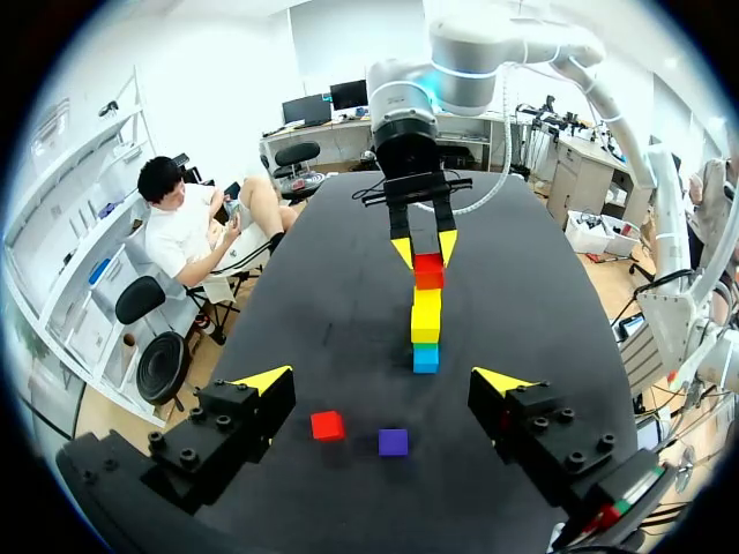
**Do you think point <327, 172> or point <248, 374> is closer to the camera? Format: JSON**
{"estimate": "point <248, 374>"}

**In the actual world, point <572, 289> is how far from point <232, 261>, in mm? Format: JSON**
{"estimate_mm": 1292}

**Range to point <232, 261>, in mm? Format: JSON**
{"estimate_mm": 1038}

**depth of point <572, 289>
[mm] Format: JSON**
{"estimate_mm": 356}

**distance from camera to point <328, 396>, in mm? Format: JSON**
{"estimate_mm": 287}

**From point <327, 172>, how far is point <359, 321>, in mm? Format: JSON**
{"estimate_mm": 2937}

